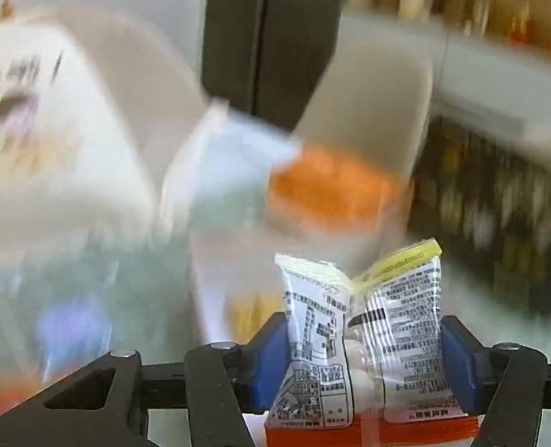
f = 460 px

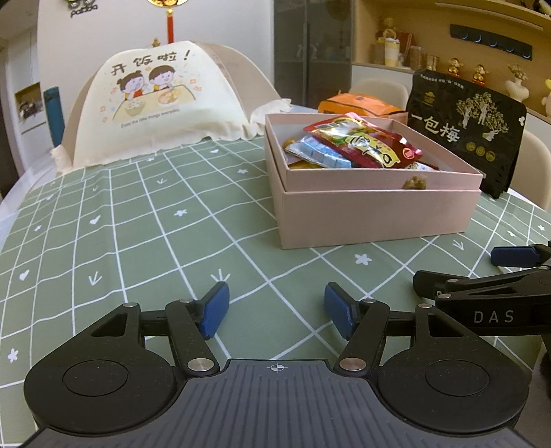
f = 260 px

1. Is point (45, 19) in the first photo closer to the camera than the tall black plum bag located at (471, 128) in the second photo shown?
No.
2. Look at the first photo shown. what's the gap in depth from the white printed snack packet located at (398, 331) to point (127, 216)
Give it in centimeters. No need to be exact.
38 cm.
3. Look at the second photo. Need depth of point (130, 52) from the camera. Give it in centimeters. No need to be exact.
41 cm.
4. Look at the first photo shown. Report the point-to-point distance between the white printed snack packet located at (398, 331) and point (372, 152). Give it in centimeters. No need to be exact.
119 cm.
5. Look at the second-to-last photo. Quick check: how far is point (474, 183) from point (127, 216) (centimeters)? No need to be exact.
39 cm.
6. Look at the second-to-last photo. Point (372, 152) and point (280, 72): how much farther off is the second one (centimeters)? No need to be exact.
45 cm.
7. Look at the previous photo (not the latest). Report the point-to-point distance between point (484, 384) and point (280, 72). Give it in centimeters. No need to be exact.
175 cm.
